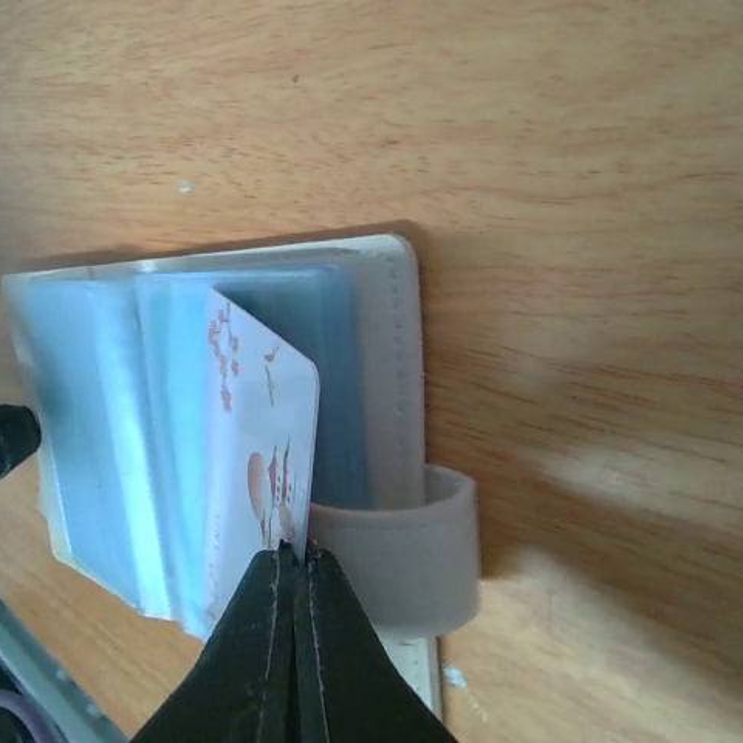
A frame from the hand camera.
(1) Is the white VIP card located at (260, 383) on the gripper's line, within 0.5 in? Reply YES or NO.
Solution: NO
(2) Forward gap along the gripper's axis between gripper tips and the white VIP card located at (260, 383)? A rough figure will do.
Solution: 2 cm
